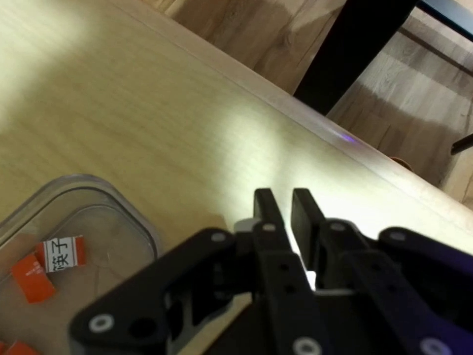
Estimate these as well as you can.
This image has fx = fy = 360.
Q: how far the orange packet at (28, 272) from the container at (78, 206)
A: approx 5.0 cm
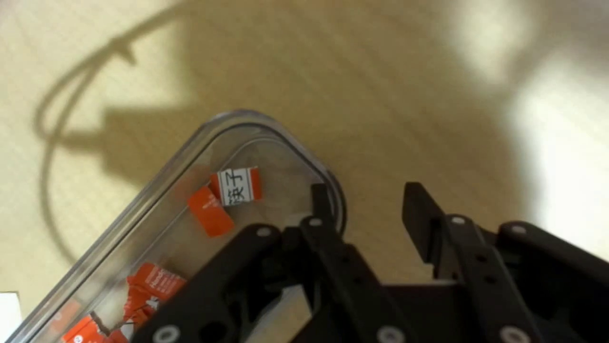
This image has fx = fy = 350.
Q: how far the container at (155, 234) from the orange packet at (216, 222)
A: approx 4.2 cm
